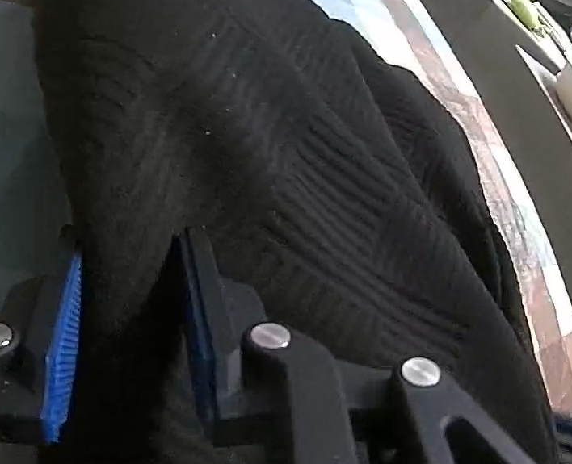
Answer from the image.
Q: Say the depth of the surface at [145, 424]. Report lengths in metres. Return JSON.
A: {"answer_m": 0.112}
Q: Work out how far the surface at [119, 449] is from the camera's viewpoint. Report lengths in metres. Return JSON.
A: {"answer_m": 0.110}
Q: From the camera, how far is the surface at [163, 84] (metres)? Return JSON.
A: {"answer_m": 0.141}
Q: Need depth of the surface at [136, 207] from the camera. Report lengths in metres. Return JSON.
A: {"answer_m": 0.120}
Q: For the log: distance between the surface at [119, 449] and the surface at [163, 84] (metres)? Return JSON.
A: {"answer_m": 0.104}
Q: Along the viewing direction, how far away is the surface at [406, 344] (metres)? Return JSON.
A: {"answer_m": 0.179}
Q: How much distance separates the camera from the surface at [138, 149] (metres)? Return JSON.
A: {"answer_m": 0.128}
